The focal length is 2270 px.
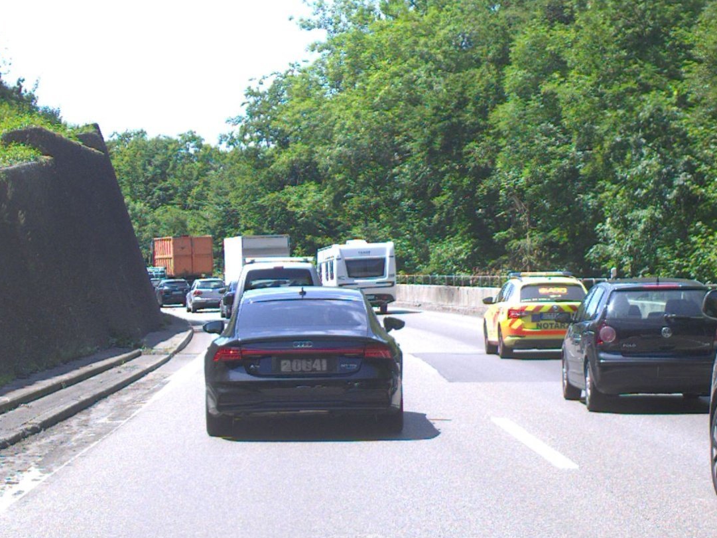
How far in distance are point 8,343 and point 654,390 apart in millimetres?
8715

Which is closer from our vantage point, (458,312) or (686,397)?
(686,397)

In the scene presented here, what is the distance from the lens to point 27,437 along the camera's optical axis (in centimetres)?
2100

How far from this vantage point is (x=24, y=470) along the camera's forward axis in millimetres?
18421

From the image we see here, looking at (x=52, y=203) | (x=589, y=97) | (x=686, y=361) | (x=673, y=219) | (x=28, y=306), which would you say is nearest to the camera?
(x=686, y=361)

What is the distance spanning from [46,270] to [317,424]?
15298 mm

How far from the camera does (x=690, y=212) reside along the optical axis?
252 feet

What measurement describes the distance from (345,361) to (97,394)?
8.99m

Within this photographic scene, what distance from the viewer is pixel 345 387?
66.6 feet

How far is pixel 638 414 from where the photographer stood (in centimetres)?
2505

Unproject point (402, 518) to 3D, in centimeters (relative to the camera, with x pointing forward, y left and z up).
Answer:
(1458, -28, -159)

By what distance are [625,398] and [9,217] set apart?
1179 centimetres

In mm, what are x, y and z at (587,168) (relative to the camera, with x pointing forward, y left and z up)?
(71761, -7194, 3124)

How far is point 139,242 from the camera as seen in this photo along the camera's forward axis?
56580 millimetres

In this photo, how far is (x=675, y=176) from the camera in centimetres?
7614

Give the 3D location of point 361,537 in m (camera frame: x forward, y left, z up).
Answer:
(13.45, -0.02, -1.58)

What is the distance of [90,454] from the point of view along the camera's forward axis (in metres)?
20.2

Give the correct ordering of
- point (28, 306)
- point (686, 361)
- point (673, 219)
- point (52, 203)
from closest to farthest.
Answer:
point (686, 361) < point (28, 306) < point (52, 203) < point (673, 219)

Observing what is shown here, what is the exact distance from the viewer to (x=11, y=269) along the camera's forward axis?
102 feet

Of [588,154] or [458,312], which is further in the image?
[458,312]

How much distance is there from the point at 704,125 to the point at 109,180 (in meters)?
17.5

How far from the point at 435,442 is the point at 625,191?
5259 cm

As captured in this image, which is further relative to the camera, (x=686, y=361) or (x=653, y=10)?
(x=653, y=10)
